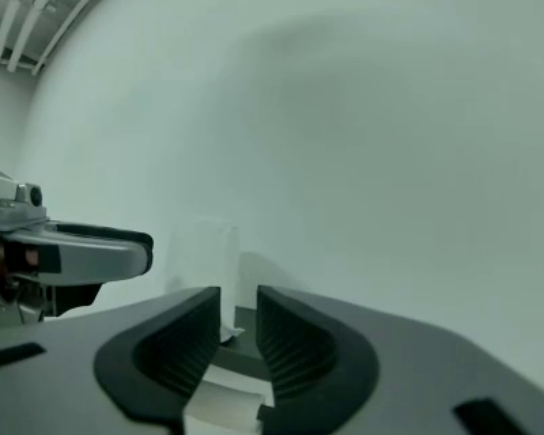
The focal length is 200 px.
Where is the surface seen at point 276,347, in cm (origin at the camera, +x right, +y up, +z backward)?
(0.4, -6.6, -9.9)

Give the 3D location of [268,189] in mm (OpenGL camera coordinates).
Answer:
(-4, 32, -237)

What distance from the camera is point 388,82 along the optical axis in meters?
0.196

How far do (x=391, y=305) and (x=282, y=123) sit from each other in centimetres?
23.5

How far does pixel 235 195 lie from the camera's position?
249mm

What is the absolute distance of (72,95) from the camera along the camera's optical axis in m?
0.452

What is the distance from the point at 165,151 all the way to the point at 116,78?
0.334m

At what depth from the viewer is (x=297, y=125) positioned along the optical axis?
228mm

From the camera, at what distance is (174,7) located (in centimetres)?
30.3

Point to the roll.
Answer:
(207, 257)

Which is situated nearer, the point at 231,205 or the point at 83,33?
the point at 231,205

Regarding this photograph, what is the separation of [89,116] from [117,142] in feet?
0.746

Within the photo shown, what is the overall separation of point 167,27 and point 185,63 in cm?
16.6

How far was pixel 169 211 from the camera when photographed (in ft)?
0.924

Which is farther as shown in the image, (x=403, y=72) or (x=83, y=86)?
(x=83, y=86)

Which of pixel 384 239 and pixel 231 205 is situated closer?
pixel 384 239

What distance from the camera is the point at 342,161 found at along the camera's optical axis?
214mm

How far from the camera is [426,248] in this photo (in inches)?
7.48
